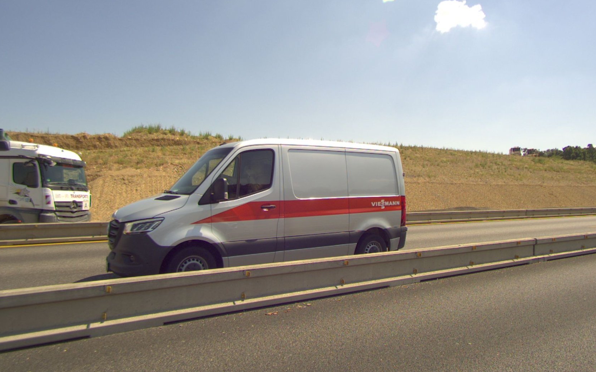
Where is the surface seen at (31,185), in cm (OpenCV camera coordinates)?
(-867, -2, 1144)

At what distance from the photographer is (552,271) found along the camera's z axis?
21.5 feet

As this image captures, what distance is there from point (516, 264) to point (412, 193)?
2.52 m

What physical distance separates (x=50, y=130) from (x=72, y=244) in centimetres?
4396

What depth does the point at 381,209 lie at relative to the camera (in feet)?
21.4

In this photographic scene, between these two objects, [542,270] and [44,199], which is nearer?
[542,270]

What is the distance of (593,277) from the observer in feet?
20.0

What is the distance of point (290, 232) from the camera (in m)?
5.61

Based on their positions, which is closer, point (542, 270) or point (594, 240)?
point (542, 270)

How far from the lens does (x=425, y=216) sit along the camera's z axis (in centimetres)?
717

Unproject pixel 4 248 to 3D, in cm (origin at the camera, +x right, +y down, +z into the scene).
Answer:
(-663, 136, 794)

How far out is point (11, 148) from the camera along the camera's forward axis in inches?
455

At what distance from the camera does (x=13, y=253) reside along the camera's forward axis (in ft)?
24.4

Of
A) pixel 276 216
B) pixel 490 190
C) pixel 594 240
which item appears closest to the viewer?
pixel 276 216

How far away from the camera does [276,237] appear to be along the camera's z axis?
549 centimetres

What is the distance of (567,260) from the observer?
7479 mm

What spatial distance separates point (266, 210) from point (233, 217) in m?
0.54

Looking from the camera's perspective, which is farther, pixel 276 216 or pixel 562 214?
pixel 562 214

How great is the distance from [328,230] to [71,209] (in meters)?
11.1

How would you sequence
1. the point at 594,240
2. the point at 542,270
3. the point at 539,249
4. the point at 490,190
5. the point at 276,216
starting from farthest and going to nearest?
the point at 490,190
the point at 594,240
the point at 539,249
the point at 542,270
the point at 276,216

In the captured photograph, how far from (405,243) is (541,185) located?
81.7 m

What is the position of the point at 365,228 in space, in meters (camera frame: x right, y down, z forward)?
(1.22, 0.74, 6.33)

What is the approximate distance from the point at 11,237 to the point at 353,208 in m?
8.50
